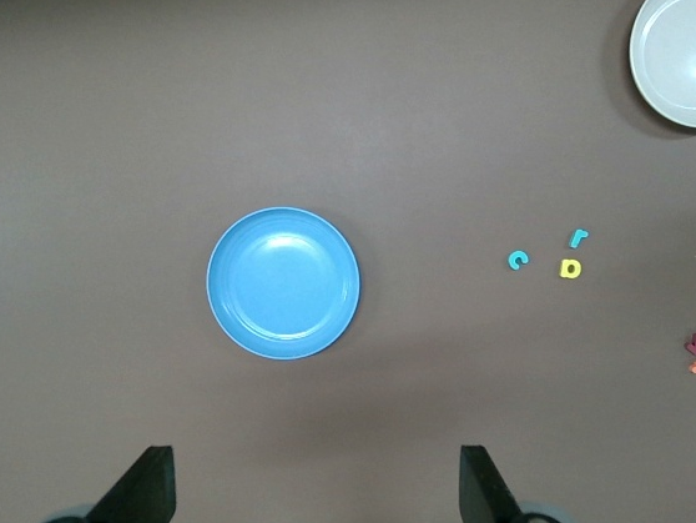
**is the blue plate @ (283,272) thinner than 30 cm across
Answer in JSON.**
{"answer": true}

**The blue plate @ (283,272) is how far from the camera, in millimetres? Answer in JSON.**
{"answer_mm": 640}

